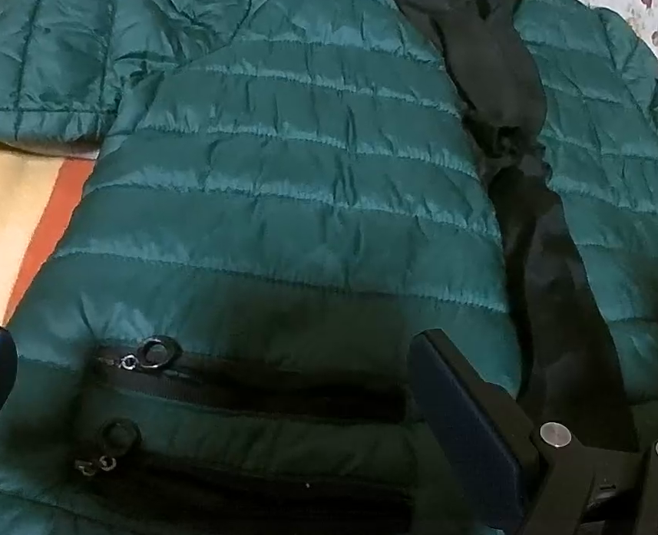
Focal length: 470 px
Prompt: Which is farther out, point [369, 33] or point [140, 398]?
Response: point [369, 33]

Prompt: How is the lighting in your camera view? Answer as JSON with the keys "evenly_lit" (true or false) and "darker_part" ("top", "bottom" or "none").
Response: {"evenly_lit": false, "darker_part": "bottom"}

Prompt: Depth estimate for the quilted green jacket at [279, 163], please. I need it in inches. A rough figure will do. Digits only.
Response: 9

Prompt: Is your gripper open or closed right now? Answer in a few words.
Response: It's open.

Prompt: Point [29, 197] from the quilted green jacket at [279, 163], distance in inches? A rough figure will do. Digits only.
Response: 5

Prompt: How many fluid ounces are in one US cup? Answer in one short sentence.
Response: One US cup holds 8 US fluid ounces.

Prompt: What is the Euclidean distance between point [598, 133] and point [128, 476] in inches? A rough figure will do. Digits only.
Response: 14

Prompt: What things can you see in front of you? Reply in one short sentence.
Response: I can see a teal quilted jacket with black trim and zips, lying on a striped orange and cream fabric, with parts of my gripper at the edges.

